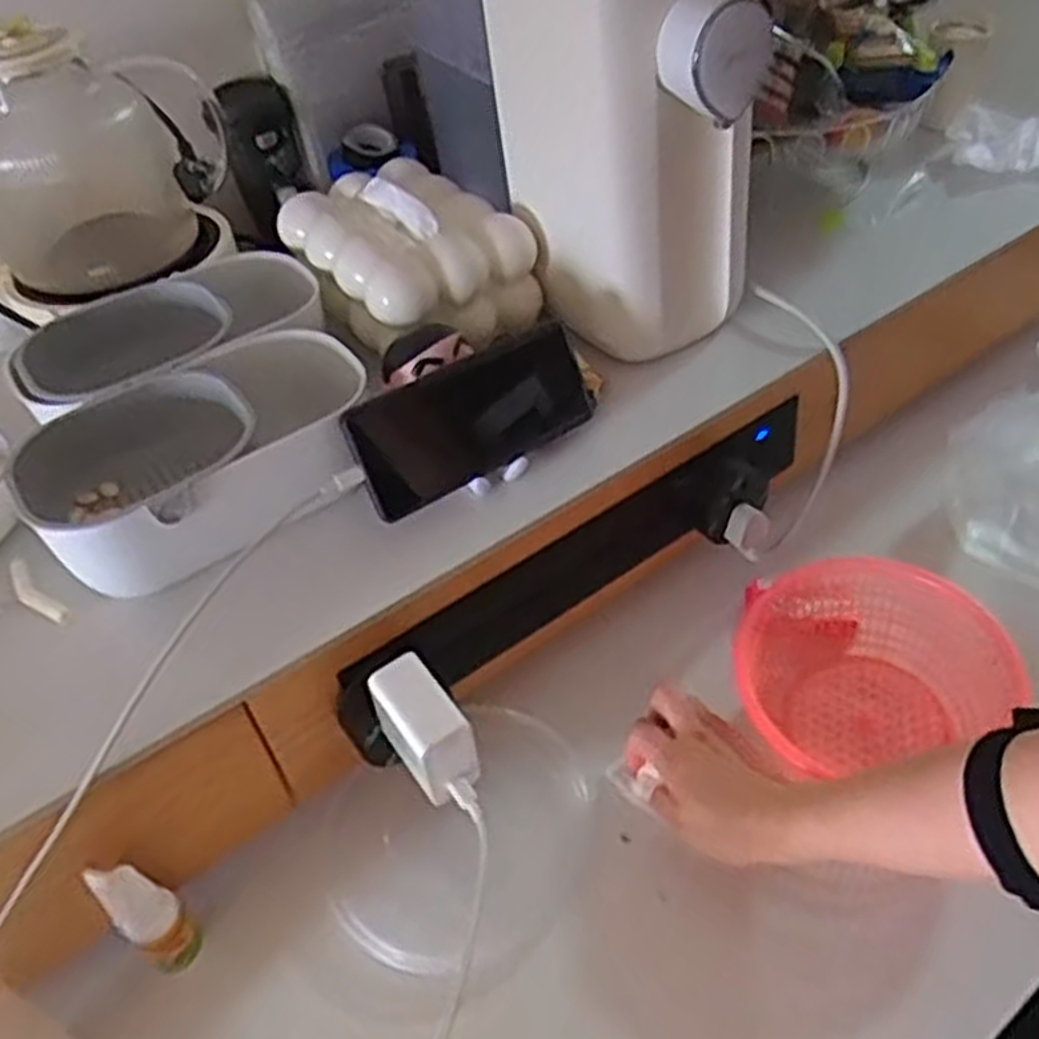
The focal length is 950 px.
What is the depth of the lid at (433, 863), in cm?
62.5
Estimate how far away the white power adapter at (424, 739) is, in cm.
53.9
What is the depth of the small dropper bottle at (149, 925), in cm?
55.4
